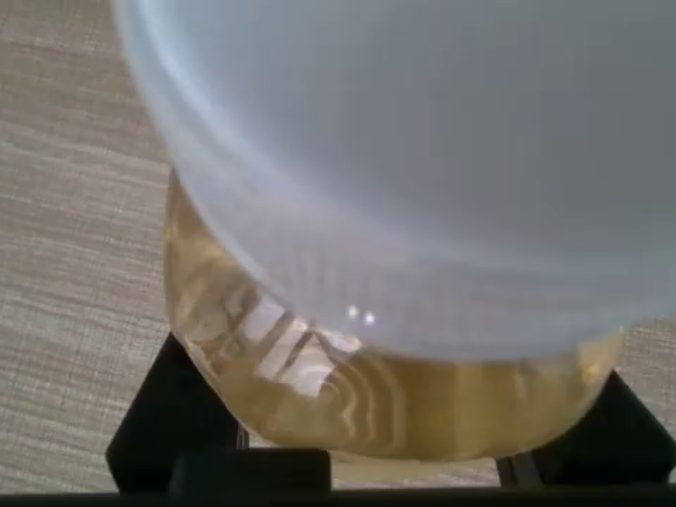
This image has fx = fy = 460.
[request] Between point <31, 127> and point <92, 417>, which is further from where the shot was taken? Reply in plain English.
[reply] Of point <92, 417> and point <31, 127>, the more remote from the camera is point <31, 127>.
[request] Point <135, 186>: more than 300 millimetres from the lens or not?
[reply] No.
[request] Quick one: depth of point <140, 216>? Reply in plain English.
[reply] Measured from the camera, point <140, 216> is 200 millimetres away.
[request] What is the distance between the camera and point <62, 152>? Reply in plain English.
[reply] As far as I can tell, point <62, 152> is 208 millimetres from the camera.
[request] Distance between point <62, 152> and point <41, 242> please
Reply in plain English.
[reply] Point <41, 242> lies at a distance from point <62, 152> of about 44 millimetres.
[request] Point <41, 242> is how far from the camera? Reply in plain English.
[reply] The camera is separated from point <41, 242> by 197 millimetres.
